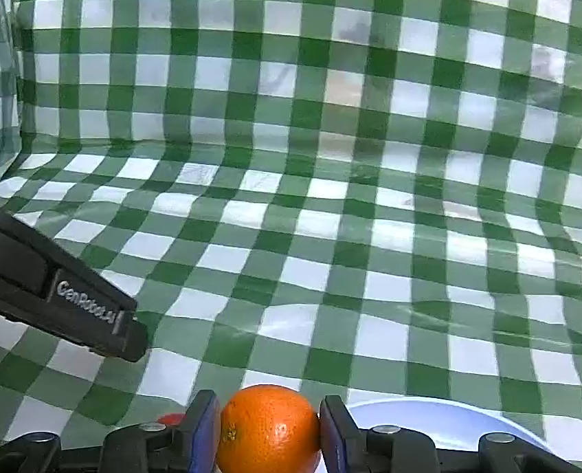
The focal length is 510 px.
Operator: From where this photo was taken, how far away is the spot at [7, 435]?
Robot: around 23.2 cm
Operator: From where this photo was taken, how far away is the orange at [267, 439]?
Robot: around 12.5 cm
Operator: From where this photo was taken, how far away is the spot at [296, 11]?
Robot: around 42.1 cm
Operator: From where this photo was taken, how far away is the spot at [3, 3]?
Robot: around 41.5 cm
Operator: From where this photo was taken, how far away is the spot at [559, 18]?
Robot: around 38.7 cm
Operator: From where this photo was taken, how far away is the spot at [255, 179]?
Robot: around 46.4 cm
